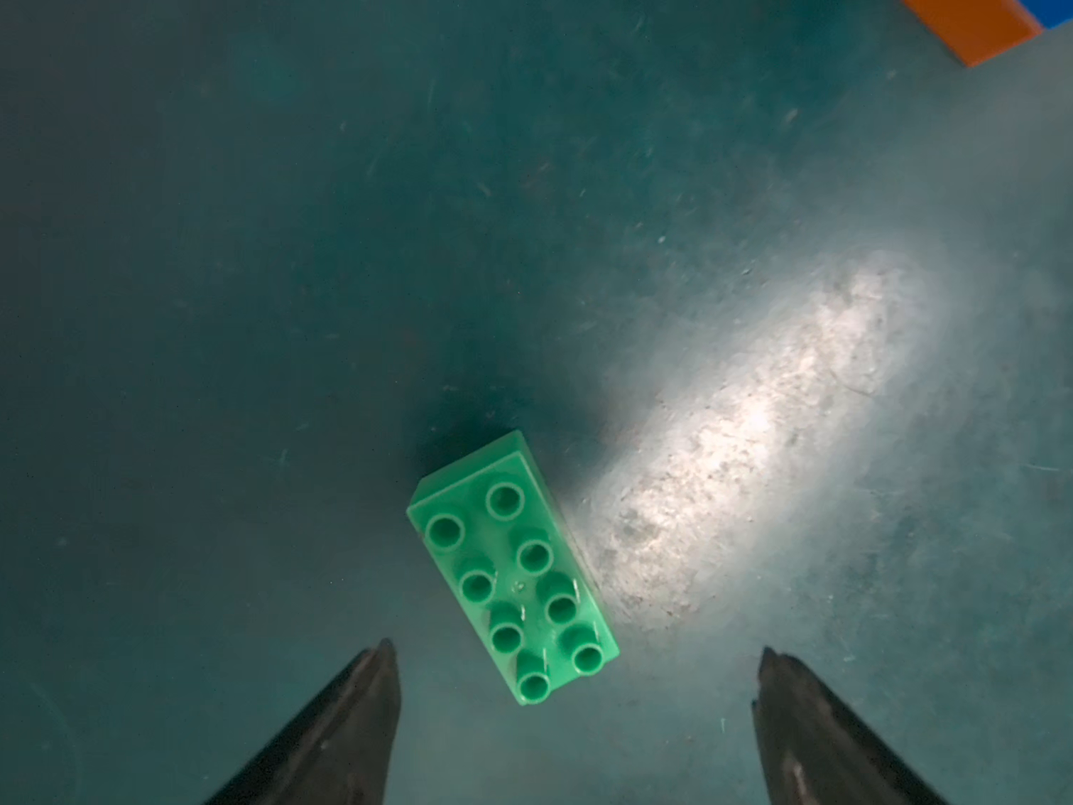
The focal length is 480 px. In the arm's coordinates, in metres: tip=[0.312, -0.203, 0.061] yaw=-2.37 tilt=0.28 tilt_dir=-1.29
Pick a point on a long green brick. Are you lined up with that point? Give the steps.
Long green brick: at (514, 568)
Spot straight below the gripper: (566, 603)
Offset right in the image ~ -0.013 m
Offset up in the image ~ 0.008 m
Image right, in the arm's axes = (cos(yaw), sin(yaw)) = (cos(-2.37), sin(-2.37)) = (-0.717, -0.697)
Image up, in the arm's axes = (-sin(yaw), cos(yaw)) = (0.697, -0.717)
Move = offset right * image right + offset up * image up = -0.013 * (-0.717, -0.697) + 0.008 * (0.697, -0.717) = (0.015, 0.003) m
New position = tip + move = (0.312, -0.203) + (0.015, 0.003) = (0.327, -0.200) m
Length of the move = sqrt(0.015**2 + 0.003**2) = 0.015 m
Lined up (within 0.02 m)? 0.015 < 0.02, so yes
